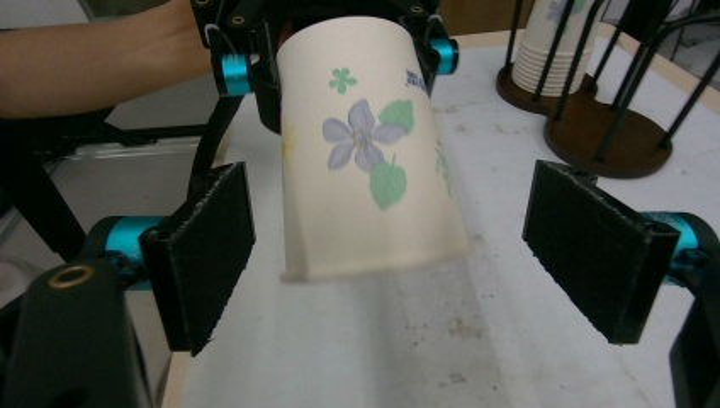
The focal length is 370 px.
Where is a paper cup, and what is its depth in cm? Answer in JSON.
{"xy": [374, 221], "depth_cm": 10.5}
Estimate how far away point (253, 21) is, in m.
0.152
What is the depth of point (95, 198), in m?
1.297
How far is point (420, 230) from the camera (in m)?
0.105
